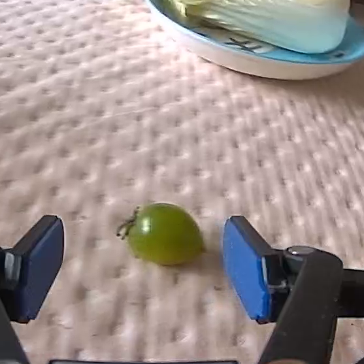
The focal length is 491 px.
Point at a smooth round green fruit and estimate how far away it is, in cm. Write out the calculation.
Location: (164, 242)
Opposite edges: (136, 209), (189, 262)
Size in pixels = √((189 − 136)² + (262 − 209)²) = 75 px
True size ≈ 3.3 cm
Depth = focal length × true size ÷ size in pixels = 491 × 3.3 ÷ 75 = 21.6 cm
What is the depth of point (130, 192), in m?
0.250
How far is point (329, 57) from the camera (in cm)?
39.3
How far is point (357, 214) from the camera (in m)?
0.254
